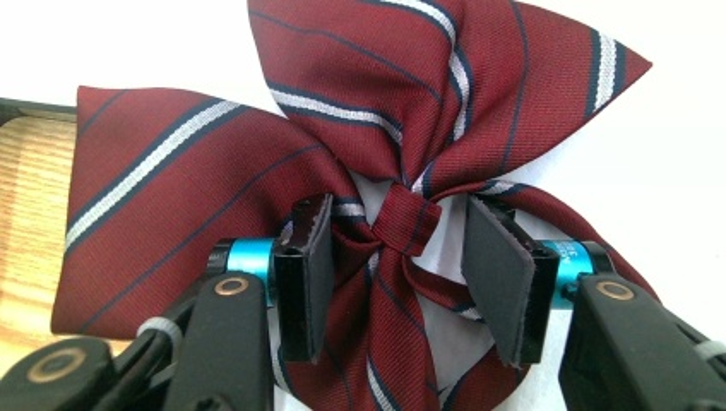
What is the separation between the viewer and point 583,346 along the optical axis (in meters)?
0.06

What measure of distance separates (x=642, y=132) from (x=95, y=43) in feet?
0.59

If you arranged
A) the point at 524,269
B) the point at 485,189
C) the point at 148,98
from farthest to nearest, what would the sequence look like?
the point at 148,98
the point at 485,189
the point at 524,269

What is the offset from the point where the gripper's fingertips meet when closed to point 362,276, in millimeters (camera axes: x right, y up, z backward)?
(-10, -11, 18)

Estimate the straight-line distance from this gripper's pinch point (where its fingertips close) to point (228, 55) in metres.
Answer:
0.08

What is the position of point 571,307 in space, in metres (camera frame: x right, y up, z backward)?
(0.041, -0.020, -0.073)

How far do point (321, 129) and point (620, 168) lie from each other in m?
0.08

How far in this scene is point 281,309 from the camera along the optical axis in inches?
2.80

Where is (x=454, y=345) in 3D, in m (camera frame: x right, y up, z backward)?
(0.026, -0.041, -0.108)

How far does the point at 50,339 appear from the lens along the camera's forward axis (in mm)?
127

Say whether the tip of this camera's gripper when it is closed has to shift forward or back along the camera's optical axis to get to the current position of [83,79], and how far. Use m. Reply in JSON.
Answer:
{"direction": "forward", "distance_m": 0.021}

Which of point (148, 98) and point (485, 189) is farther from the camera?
point (148, 98)

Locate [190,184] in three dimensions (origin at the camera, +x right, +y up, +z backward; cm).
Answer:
(-4.8, 0.6, -10.2)

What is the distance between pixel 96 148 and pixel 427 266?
0.10 meters

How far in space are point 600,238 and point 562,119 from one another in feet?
0.11

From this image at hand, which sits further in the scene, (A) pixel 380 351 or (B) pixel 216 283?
(A) pixel 380 351

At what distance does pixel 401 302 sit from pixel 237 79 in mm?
88

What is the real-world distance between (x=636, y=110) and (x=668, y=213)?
0.03 metres

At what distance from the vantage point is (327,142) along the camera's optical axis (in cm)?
10.0

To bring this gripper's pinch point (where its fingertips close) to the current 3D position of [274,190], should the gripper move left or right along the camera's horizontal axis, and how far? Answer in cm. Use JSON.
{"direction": "left", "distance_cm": 3.2}

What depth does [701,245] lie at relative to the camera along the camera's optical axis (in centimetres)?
9.6

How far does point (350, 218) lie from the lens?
0.09 meters

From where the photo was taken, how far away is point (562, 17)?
0.09m

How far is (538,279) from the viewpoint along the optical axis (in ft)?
0.21

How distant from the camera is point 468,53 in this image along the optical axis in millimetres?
98

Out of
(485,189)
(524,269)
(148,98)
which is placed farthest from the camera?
(148,98)

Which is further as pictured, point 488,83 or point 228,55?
point 228,55
